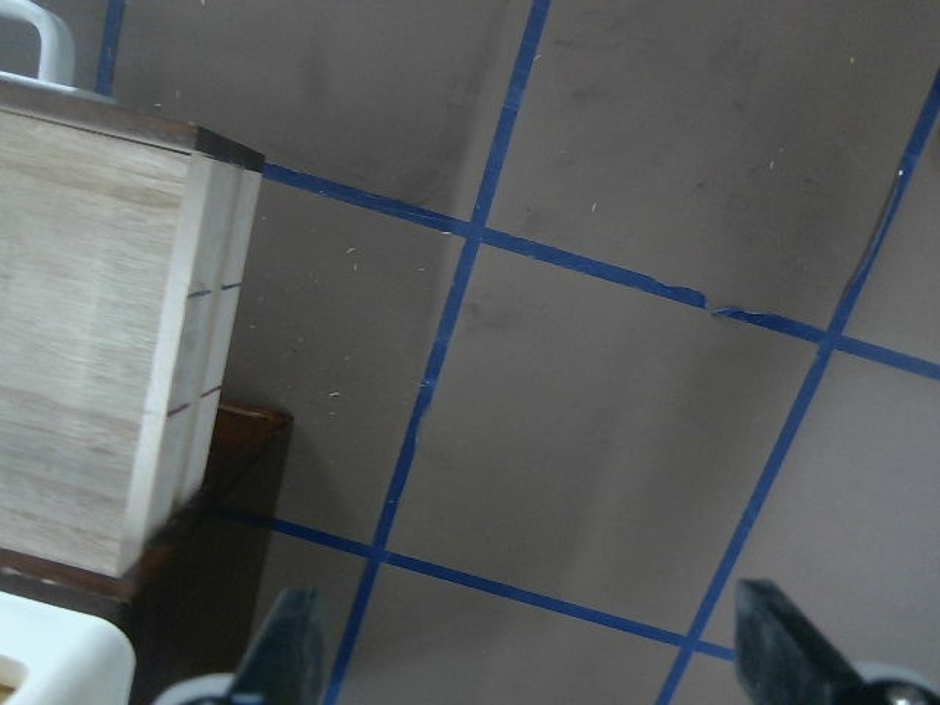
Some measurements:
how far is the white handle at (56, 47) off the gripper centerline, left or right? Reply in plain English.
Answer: Compared with the fingertips, the white handle at (56, 47) sits off to the side by 18.3 centimetres to the left.
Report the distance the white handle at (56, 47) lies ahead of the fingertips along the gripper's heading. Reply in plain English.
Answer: Measured along the approach axis, the fingertips are short of the white handle at (56, 47) by 13.2 centimetres.
